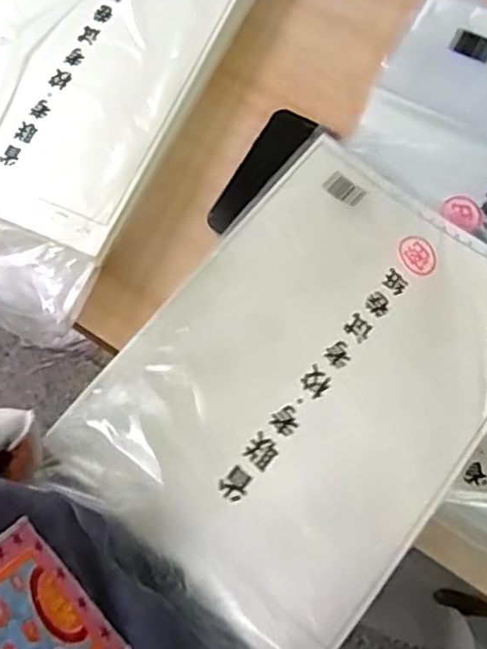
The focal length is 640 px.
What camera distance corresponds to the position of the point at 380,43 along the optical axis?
66.7 centimetres

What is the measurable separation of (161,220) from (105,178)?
68mm

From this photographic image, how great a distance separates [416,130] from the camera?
2.067 feet

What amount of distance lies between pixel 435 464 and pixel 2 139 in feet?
1.58

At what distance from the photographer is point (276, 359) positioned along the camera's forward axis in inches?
19.24

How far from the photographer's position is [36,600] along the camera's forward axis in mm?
293

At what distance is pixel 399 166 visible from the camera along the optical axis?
0.62 meters

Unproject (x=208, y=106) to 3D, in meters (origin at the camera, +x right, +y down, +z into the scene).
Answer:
(-0.037, -0.228, 0.647)

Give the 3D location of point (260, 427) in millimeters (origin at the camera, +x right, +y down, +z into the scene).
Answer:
(11, 70, 459)

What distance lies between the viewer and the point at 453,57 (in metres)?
0.66

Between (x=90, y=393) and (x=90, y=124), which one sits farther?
(x=90, y=124)

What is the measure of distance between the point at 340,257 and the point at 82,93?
31.2 cm

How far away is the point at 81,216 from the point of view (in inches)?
22.80

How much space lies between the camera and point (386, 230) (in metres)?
0.57

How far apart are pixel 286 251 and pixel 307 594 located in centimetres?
25.8

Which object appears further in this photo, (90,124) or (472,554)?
(90,124)

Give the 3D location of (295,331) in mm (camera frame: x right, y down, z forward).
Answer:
(39, 4, 503)

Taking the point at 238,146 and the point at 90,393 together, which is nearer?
the point at 90,393

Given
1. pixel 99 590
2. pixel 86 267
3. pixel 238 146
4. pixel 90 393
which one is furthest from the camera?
pixel 238 146

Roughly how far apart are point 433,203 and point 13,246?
395mm

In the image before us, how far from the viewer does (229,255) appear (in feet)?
1.79

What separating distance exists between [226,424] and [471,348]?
8.66 inches

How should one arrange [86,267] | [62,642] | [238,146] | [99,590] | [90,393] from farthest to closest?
1. [238,146]
2. [86,267]
3. [90,393]
4. [99,590]
5. [62,642]
